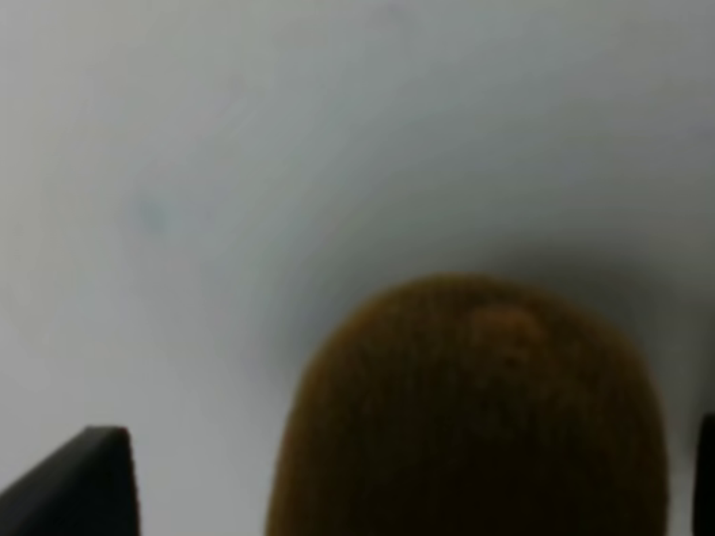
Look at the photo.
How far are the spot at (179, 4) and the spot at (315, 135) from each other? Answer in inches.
~1.2 inches
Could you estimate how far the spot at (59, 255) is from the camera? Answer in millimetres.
~157 millimetres
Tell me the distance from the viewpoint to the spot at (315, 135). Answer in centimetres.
~13.7 centimetres
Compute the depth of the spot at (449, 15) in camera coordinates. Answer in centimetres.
~12.5 centimetres
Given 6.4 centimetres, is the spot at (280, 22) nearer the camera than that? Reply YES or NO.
NO
